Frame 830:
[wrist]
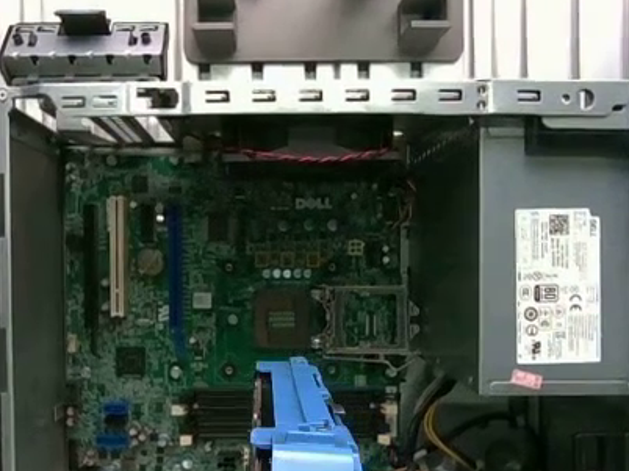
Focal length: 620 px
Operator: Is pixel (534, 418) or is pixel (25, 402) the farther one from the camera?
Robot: Pixel (534, 418) sits farther back.
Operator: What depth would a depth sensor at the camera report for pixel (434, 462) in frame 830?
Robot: Close to 460 mm.
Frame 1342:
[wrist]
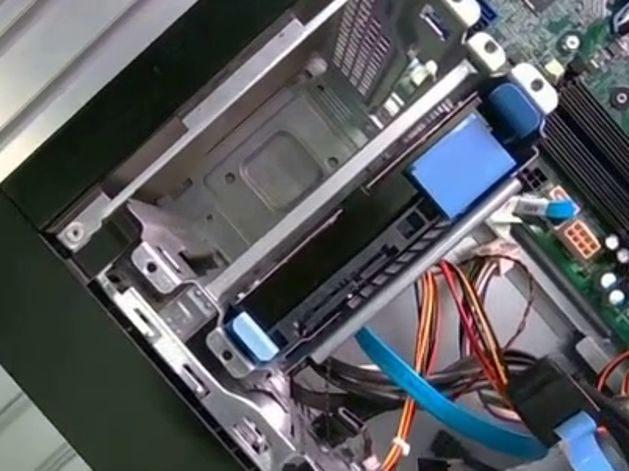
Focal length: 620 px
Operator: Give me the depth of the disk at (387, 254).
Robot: Somewhere near 198 mm.
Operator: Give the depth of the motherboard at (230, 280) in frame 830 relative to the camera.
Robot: 445 mm or so.
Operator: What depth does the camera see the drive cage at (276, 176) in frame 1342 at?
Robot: 347 mm or so.
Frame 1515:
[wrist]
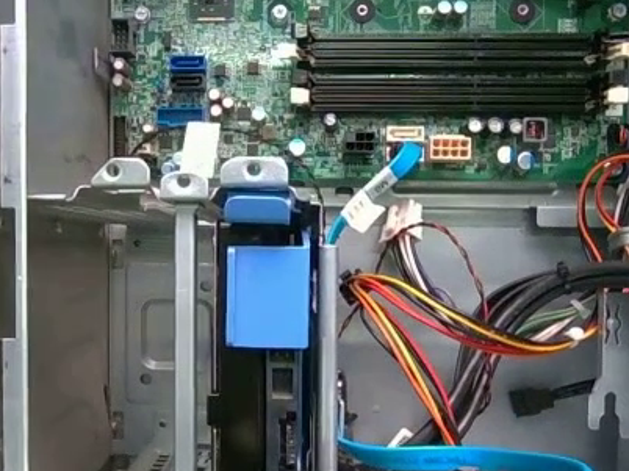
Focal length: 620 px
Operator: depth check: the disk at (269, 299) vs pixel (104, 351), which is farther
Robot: That would be pixel (104, 351).
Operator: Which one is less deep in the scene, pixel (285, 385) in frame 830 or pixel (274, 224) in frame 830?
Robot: That would be pixel (285, 385) in frame 830.
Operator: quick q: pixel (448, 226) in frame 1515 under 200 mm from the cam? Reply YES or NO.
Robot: NO
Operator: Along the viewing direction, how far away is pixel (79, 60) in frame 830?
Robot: That's 327 mm.
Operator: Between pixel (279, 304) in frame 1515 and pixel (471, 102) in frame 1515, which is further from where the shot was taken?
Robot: Looks like pixel (471, 102) in frame 1515.
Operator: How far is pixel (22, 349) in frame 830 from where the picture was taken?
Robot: It's roughly 355 mm from the lens.
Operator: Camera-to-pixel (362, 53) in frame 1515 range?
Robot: It's about 295 mm away.
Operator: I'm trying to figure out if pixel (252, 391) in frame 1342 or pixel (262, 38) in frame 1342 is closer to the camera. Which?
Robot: It looks like pixel (262, 38) in frame 1342 is nearer.
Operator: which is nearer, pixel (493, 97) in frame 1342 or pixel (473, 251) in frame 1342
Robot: That would be pixel (493, 97) in frame 1342.
